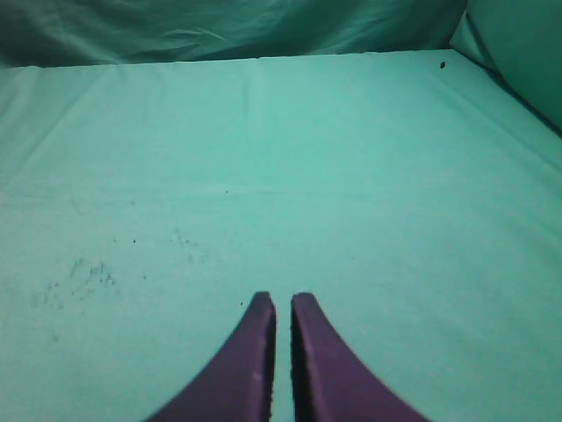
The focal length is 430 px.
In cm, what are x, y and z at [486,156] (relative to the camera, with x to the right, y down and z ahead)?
(20.0, -3.8, 42.7)

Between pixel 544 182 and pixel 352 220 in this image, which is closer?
pixel 352 220

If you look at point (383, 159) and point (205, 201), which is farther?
point (383, 159)

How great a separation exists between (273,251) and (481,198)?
0.619 feet

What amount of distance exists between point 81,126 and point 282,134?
24.2 centimetres

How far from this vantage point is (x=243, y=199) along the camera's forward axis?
0.39 m

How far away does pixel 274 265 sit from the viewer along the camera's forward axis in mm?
322

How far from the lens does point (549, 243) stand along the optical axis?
0.33m

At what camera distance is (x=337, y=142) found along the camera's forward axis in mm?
462

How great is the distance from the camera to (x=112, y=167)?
1.445ft

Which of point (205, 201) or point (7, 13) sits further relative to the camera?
point (7, 13)

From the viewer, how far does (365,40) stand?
68.4 cm

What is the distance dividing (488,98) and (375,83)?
13.9 centimetres

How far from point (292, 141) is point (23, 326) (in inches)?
11.66

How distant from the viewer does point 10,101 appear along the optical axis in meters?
0.58

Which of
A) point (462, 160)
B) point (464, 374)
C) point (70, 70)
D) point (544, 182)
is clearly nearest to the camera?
point (464, 374)

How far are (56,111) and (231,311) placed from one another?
410mm

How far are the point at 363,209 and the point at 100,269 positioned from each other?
21.6 cm

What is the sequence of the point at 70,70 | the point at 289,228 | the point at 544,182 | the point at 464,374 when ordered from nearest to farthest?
the point at 464,374, the point at 289,228, the point at 544,182, the point at 70,70

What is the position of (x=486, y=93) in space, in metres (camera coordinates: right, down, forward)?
(0.250, -0.125, 0.534)

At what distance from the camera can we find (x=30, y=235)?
1.190 ft

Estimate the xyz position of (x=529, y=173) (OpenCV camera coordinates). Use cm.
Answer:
(22.8, -2.0, 40.1)

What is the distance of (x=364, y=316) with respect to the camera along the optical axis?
282 millimetres
